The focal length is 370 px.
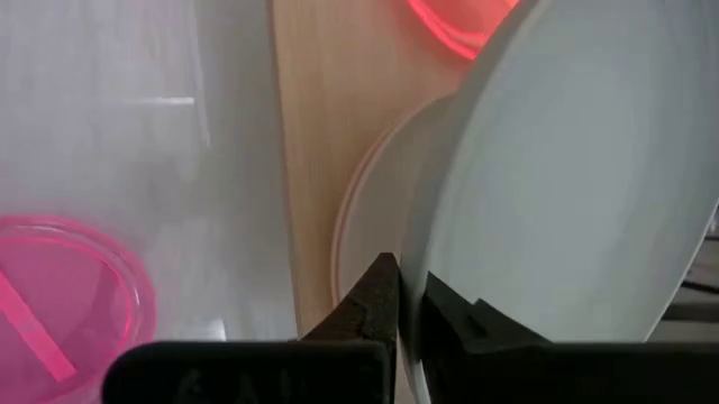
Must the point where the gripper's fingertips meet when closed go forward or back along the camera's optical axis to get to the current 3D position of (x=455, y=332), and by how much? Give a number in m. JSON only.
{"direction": "back", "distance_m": 0.047}

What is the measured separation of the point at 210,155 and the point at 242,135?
31 mm

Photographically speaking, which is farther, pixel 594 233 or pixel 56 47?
pixel 56 47

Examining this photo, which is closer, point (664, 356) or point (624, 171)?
point (664, 356)

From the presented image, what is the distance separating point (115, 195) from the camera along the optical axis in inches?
10.63

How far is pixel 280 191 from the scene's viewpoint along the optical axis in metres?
0.33

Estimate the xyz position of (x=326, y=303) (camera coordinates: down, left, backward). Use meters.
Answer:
(0.054, 0.020, -0.201)

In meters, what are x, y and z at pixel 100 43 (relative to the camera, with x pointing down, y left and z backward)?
(-0.115, 0.187, -0.259)

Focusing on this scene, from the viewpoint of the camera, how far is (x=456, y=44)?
0.23 meters

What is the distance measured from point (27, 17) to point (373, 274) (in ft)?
0.99

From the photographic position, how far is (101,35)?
25.9 cm

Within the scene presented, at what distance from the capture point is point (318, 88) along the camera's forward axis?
190 millimetres

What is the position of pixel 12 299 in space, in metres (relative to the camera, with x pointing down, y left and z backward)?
(0.064, 0.236, -0.245)

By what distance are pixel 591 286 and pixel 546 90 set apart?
4.08 inches

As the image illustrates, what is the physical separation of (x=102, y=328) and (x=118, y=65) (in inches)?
7.69

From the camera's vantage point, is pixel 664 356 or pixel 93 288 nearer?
pixel 664 356

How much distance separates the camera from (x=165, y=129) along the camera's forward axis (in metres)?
0.28

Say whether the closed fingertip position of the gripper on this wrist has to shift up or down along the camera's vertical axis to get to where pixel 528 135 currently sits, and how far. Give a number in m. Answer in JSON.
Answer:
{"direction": "up", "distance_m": 0.041}

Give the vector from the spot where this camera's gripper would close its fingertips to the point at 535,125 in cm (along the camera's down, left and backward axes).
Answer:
(-4.4, -4.4, -0.7)

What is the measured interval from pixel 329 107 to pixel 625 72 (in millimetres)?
129

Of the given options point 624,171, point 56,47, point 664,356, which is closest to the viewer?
point 664,356

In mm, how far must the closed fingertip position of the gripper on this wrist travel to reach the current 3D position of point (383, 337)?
49

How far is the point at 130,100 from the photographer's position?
0.887ft

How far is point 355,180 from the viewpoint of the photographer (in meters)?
0.20

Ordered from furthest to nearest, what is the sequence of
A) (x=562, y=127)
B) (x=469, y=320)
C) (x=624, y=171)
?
(x=624, y=171) > (x=562, y=127) > (x=469, y=320)

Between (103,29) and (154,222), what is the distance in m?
0.14

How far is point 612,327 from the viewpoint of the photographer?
6.85 inches
